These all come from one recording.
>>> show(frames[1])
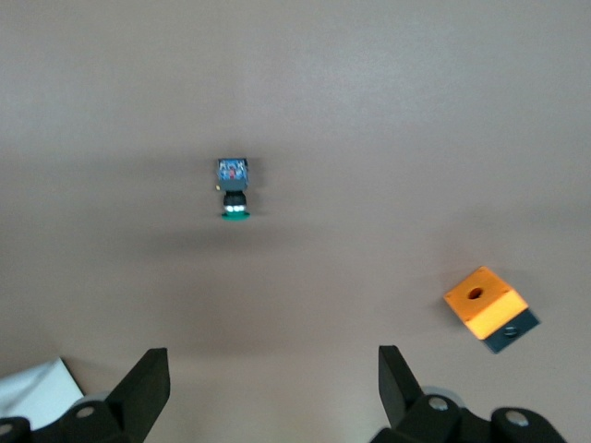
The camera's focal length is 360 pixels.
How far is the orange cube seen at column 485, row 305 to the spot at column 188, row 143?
Just about 427 mm.
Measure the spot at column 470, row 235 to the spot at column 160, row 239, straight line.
Looks like 427 mm.
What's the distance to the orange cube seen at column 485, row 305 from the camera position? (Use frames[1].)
Its depth is about 445 mm.
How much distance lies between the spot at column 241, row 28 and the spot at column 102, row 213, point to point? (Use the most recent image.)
299 mm
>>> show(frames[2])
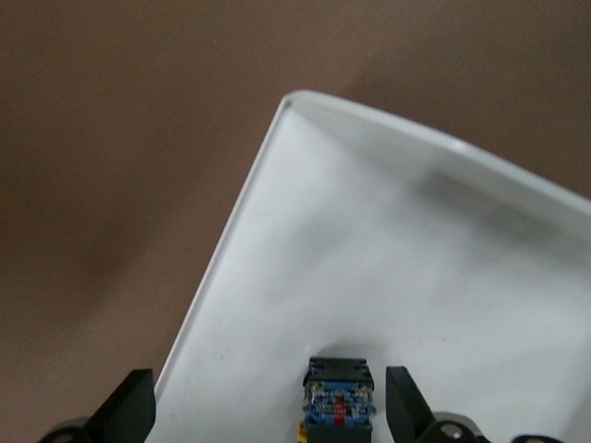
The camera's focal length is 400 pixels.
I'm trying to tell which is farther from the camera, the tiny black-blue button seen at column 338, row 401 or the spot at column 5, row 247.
The spot at column 5, row 247 sits farther back.
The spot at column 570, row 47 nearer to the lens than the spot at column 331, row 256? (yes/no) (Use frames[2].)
no
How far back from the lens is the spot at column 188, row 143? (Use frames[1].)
Close to 454 mm.
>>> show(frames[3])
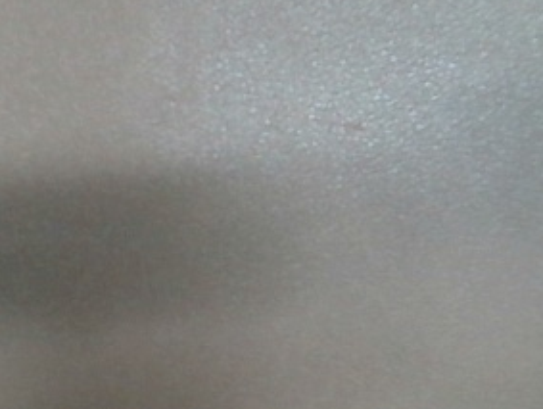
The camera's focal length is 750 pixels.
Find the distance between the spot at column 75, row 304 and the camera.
About 140 mm.
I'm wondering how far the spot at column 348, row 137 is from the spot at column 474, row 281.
37 mm
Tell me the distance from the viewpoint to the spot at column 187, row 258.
Somewhere near 142 mm.
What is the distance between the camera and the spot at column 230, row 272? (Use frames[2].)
That's 226 mm.
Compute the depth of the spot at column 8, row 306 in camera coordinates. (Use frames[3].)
I'd say 138 mm.
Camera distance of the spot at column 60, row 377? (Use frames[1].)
The camera is 533 mm from the spot at column 60, row 377.
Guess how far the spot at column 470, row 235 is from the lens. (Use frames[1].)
I'd say 488 mm.
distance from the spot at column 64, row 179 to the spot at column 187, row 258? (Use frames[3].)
I get 28 mm.
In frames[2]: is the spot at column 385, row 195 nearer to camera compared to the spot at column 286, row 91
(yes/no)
yes
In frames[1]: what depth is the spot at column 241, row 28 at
Maybe 415 mm.
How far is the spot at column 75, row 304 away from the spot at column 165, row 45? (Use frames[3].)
About 52 mm apart.
